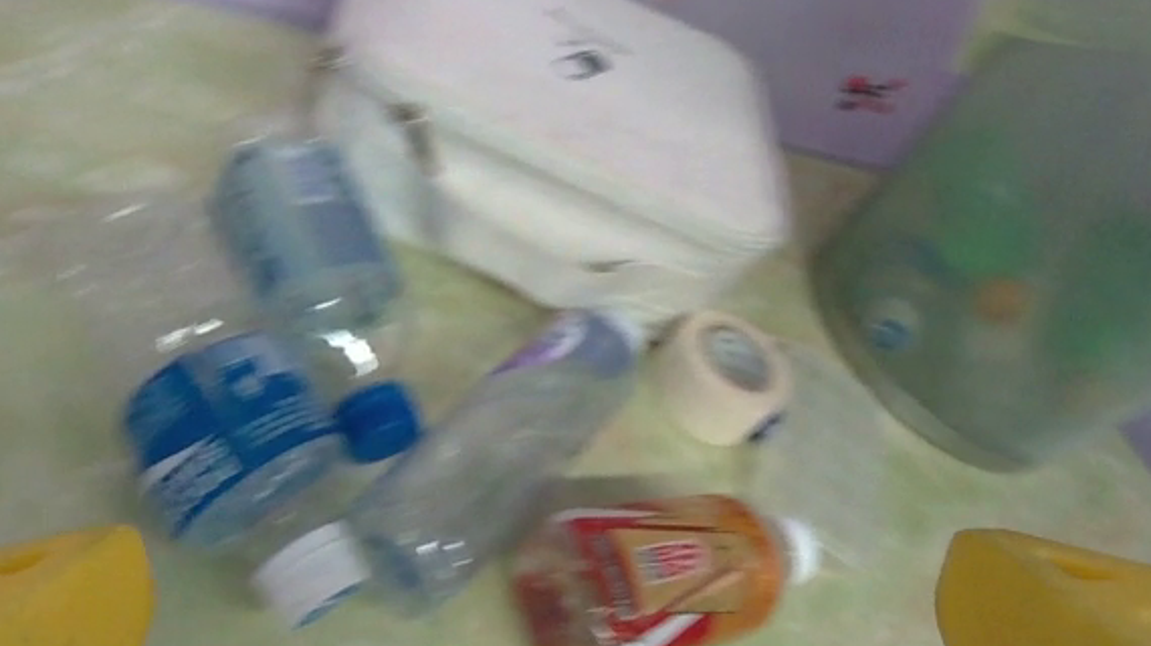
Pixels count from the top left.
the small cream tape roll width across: 71 millimetres.
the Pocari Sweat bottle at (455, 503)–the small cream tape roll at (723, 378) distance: 185 millimetres.
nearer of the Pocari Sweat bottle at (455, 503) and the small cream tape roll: The Pocari Sweat bottle.
